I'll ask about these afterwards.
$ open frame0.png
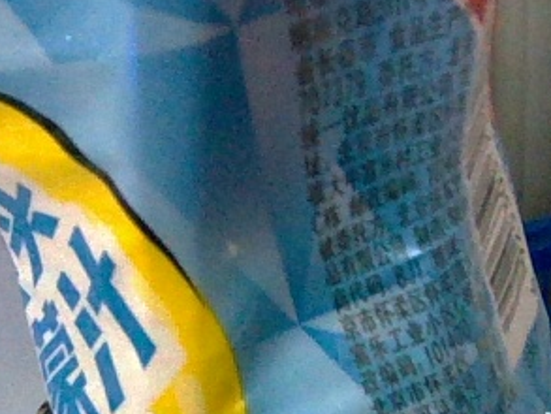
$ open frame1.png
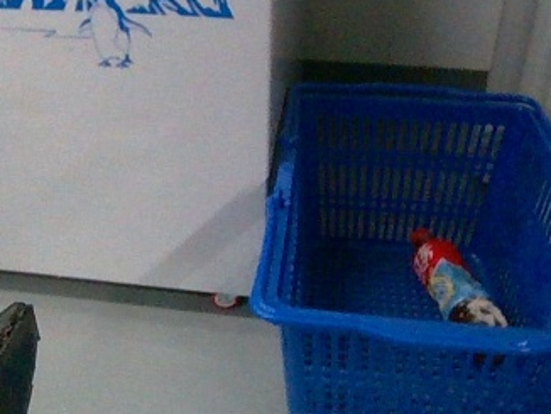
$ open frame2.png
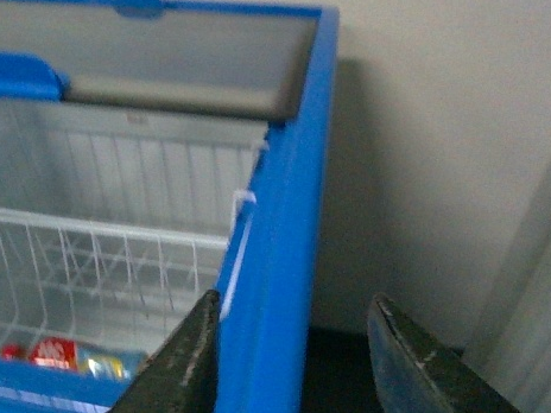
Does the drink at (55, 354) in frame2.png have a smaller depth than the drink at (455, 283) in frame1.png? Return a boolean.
True

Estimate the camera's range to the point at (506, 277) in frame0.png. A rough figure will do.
74 mm

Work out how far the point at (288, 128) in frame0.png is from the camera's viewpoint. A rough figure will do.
60 mm

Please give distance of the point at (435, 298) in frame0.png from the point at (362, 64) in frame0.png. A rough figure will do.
21 mm

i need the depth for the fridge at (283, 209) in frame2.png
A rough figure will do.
301 mm

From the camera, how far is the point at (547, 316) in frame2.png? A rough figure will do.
682 mm

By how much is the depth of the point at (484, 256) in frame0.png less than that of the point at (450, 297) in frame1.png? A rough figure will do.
750 mm

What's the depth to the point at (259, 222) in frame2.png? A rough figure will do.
327 mm

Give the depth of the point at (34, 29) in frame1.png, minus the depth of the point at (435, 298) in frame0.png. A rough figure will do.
602 mm

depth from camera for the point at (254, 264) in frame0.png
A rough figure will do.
62 mm

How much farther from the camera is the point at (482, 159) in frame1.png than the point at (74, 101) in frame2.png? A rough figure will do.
484 mm

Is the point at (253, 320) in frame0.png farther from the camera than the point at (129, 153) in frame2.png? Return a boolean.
False

